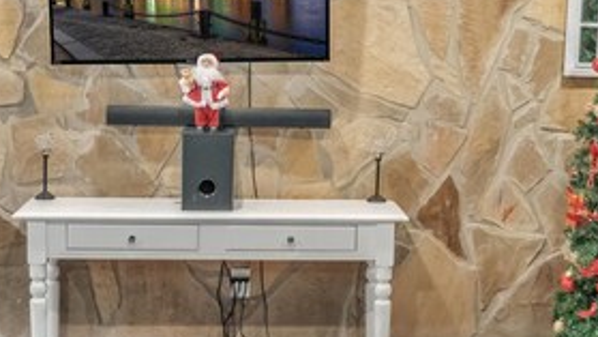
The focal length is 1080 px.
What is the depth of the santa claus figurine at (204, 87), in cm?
426.2
